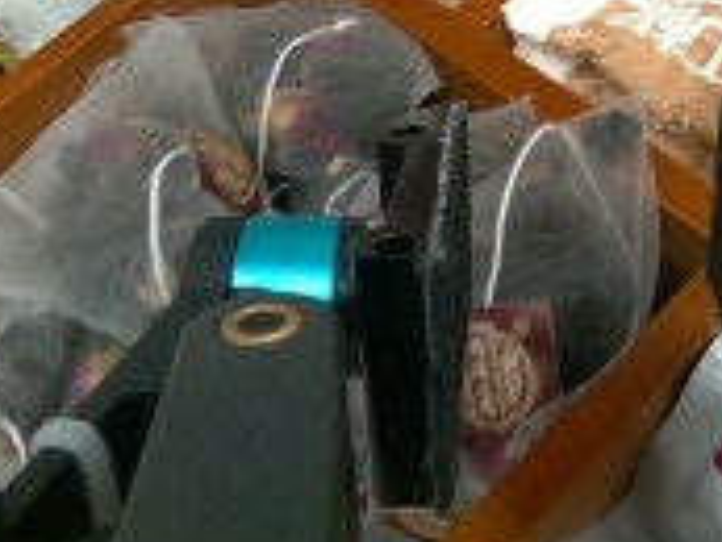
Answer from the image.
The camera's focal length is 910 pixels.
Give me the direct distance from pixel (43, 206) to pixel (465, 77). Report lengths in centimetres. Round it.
7 cm

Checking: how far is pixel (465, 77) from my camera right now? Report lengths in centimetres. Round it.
15 cm

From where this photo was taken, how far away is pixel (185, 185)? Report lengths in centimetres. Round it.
14 cm

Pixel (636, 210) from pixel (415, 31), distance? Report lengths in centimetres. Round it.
5 cm

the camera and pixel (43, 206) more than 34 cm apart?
no

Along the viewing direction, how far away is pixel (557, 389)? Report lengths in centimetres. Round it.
11 cm

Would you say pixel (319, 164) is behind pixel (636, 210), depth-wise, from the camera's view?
yes

